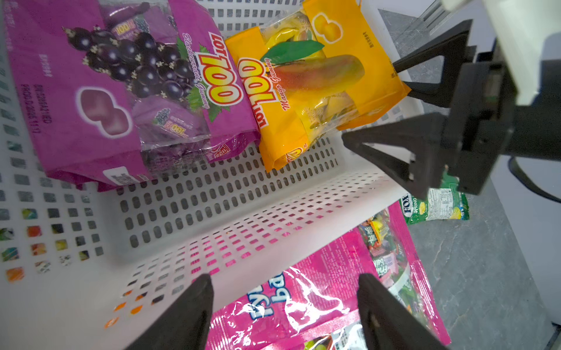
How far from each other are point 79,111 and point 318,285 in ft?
0.766

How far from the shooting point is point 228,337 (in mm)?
184

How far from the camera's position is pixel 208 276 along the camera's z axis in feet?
0.314

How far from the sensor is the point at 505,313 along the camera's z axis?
34.5 cm

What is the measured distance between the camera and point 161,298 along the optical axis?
107 mm

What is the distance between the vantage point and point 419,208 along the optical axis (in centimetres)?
29.9

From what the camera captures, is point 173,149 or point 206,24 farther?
point 206,24

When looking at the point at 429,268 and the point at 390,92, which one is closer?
the point at 390,92

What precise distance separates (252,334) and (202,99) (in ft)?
0.683

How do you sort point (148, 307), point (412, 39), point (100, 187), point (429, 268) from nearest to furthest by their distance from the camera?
point (148, 307)
point (100, 187)
point (429, 268)
point (412, 39)

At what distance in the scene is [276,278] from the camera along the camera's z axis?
19.4 cm

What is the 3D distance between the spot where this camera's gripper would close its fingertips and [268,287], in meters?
0.113

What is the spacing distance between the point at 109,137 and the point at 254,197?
0.135m

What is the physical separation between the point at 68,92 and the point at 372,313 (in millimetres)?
218

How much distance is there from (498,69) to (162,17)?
0.245m

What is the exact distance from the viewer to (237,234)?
16.6cm

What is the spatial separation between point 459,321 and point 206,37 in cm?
49.4

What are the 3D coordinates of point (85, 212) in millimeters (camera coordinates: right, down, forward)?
(-158, 30, 157)

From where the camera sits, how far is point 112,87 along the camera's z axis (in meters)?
0.146

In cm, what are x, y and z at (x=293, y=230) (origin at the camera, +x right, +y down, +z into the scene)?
(0.8, 3.9, 14.3)

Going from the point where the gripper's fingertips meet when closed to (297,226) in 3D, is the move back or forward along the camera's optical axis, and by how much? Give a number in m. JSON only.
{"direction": "forward", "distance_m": 0.052}

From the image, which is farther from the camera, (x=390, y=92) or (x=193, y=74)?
(x=390, y=92)

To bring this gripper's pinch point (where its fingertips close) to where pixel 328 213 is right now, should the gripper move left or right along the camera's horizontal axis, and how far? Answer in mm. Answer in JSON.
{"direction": "right", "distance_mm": 36}

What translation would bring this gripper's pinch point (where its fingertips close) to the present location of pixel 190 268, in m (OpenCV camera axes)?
(-0.062, 0.010, 0.036)

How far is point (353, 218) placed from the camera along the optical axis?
14.7 centimetres

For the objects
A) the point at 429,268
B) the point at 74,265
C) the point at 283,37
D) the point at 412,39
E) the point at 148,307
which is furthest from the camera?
the point at 412,39

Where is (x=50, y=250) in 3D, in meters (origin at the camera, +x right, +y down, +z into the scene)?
(-0.142, 0.045, 0.121)
